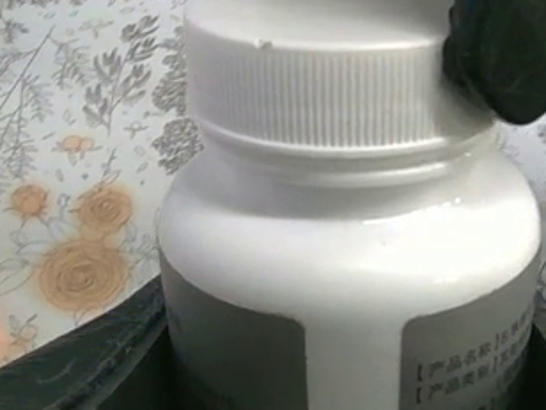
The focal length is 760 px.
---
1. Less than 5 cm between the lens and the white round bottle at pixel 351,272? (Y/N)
N
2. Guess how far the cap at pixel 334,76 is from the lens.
7.5 cm
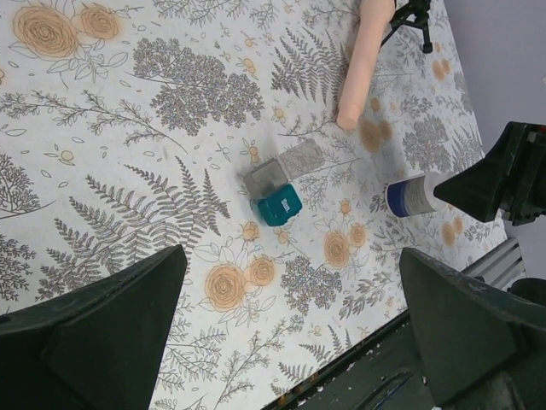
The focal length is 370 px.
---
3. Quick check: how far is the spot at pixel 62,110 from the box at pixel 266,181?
16.9 cm
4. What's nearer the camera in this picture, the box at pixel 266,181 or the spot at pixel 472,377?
the spot at pixel 472,377
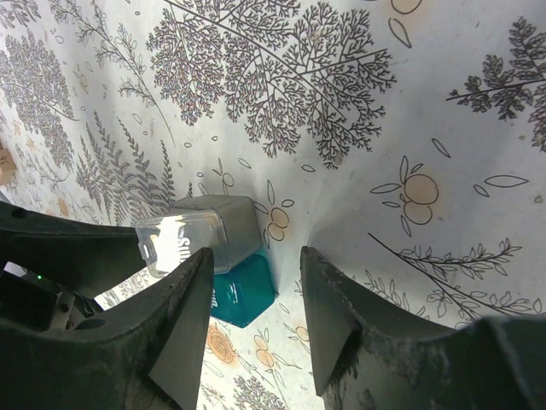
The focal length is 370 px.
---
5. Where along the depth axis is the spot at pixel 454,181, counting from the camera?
10.5 cm
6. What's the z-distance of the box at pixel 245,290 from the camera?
15.6 cm
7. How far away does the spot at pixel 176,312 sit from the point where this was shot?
8.5 cm
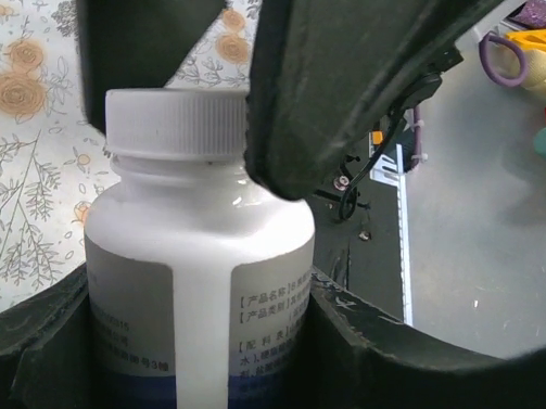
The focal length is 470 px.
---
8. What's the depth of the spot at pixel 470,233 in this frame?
51.9 cm
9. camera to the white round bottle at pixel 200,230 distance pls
8.2 cm
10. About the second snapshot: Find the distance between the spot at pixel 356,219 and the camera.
44.3 cm
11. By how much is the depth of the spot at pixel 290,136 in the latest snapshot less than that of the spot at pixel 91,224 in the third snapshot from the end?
20.3 cm
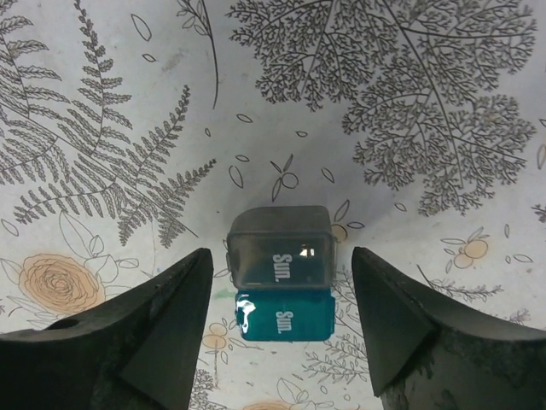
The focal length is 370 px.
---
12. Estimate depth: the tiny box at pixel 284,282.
14.0 cm
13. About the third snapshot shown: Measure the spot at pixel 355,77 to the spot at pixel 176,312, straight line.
8.4 cm
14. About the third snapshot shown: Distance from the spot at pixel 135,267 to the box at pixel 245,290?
7.9 cm
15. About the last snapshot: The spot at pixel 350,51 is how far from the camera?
12.0 cm
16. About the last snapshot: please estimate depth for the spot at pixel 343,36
11.8 cm
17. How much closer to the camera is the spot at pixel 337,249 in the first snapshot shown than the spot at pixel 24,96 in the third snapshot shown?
22.5 cm
